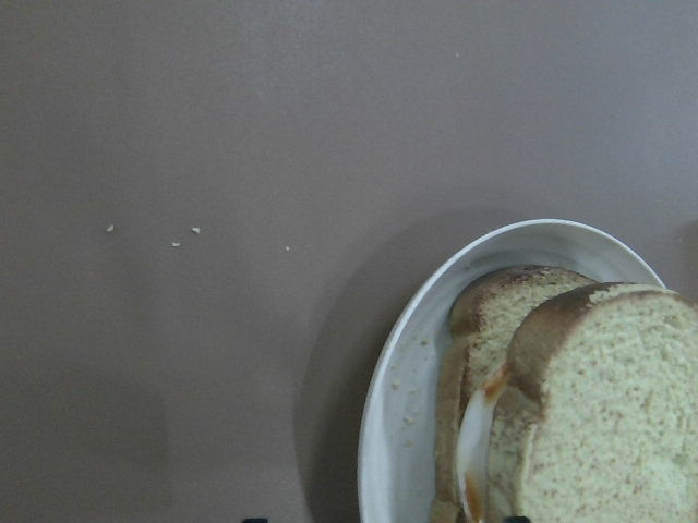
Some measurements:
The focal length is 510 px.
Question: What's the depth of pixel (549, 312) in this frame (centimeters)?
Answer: about 18.9 centimeters

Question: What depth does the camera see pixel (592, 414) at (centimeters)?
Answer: about 18.3 centimeters

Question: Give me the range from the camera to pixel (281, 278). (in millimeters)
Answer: about 200 millimeters

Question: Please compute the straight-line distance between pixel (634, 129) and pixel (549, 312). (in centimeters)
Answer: about 17.7 centimeters

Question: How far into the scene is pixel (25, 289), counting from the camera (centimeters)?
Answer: about 16.3 centimeters

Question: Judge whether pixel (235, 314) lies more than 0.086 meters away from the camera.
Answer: yes

